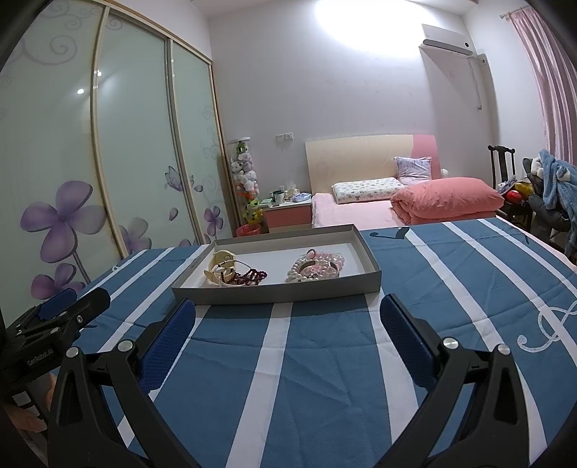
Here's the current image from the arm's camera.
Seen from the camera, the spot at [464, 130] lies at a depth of 1.82 meters.
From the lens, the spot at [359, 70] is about 1.81 meters away.
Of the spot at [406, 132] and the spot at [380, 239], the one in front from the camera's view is the spot at [380, 239].
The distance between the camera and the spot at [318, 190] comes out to 2.27 meters.
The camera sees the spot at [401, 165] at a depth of 1.96 meters.
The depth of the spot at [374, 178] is 2.14 meters.
